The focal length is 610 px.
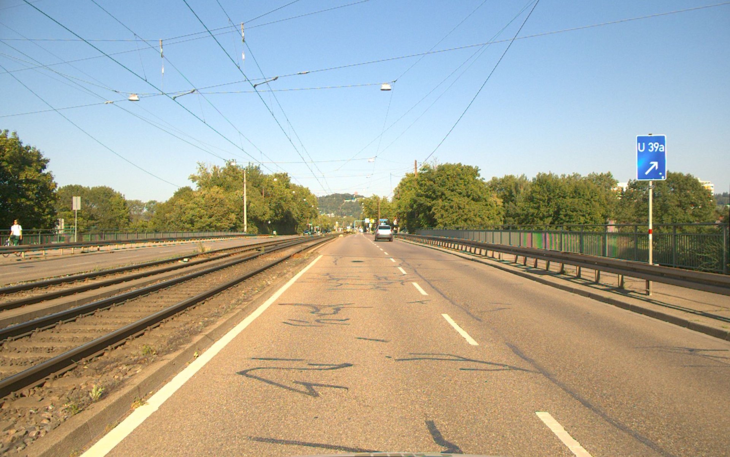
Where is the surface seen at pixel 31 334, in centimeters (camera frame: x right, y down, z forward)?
(-459, 142, 830)

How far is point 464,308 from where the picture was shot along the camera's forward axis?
11793 mm

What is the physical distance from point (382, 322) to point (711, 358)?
470cm

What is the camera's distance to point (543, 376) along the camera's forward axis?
6.32m

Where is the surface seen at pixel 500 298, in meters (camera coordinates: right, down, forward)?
(2.86, 1.53, 13.48)

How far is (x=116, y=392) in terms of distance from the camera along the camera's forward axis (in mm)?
5112

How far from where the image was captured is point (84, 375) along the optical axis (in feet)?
20.0

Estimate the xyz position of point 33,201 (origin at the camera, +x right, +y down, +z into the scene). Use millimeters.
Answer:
(-22455, -1461, 40836)

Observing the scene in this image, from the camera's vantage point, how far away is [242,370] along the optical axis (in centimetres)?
649

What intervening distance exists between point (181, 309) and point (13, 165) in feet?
117

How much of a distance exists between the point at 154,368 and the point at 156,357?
60 cm

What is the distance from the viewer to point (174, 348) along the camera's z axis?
7.02 m

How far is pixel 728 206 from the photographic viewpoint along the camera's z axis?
1858cm

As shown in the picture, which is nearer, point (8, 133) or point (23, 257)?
point (23, 257)

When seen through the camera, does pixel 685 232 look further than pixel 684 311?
Yes

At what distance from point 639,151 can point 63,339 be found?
11.2 meters

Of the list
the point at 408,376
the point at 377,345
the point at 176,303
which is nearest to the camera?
the point at 408,376

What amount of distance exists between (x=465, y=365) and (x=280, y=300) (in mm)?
6562

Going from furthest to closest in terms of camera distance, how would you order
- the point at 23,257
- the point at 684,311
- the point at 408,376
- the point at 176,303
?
the point at 23,257 → the point at 176,303 → the point at 684,311 → the point at 408,376

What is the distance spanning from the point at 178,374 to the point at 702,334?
7292 mm

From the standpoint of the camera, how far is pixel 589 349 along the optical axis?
25.6 ft

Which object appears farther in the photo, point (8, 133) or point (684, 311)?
point (8, 133)

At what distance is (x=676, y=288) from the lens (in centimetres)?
1352
